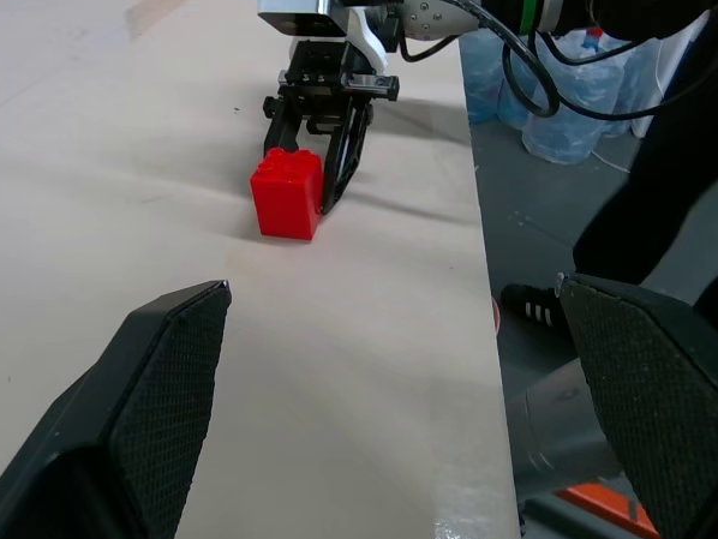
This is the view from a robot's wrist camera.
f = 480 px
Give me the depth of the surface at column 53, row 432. It's roughly 56 mm from the lens.
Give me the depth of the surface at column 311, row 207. It's roughly 256 mm from the lens.
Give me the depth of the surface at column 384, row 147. It's roughly 348 mm from the lens.
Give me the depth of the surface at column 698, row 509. It's roughly 62 mm from the lens.
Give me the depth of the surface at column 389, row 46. It's roughly 328 mm from the lens.
